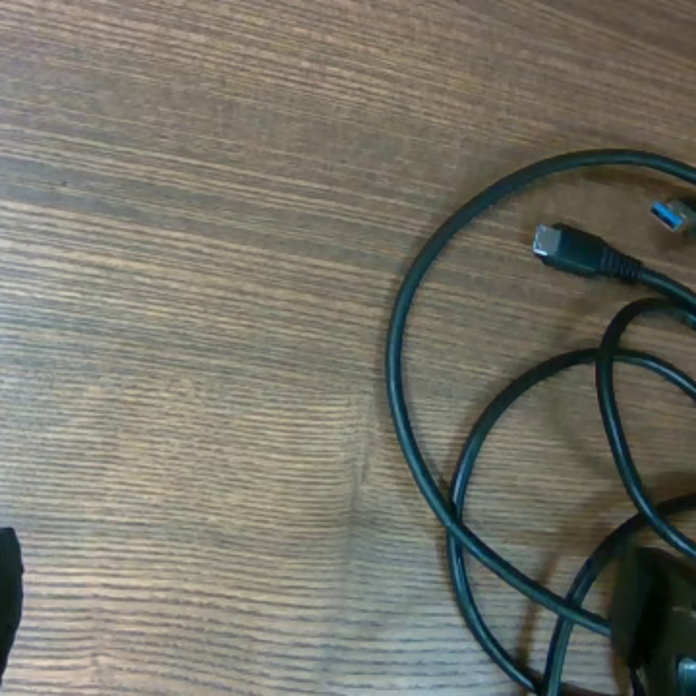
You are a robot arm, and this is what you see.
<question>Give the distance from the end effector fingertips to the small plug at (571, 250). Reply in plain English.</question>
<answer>The distance separating the small plug at (571, 250) from the fingertips is 0.180 m.</answer>
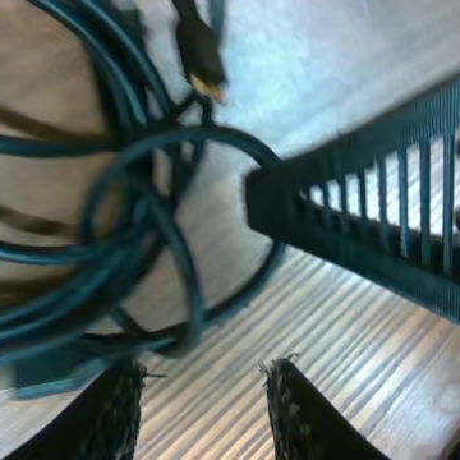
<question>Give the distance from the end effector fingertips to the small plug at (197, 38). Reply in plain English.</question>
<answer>The distance separating the small plug at (197, 38) from the fingertips is 0.125 m.</answer>
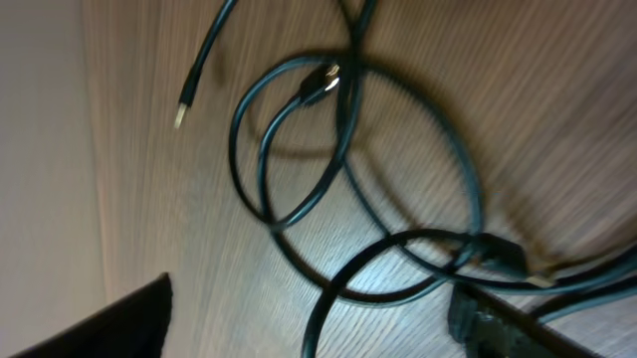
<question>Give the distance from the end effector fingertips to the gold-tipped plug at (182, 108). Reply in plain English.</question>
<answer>The distance separating the gold-tipped plug at (182, 108) from the fingertips is 0.211 m.</answer>
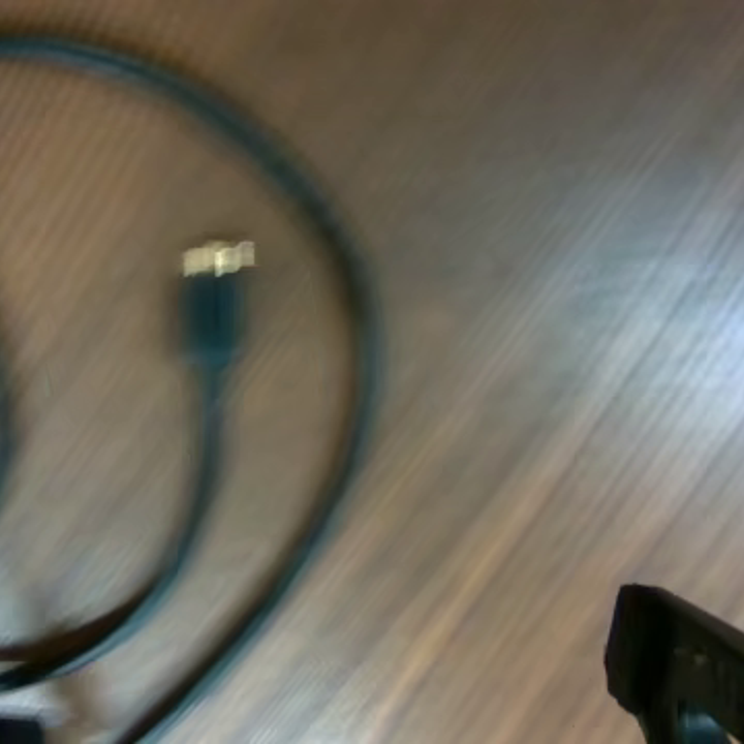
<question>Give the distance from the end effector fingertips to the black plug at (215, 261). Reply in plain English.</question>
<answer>The distance separating the black plug at (215, 261) from the fingertips is 0.094 m.</answer>
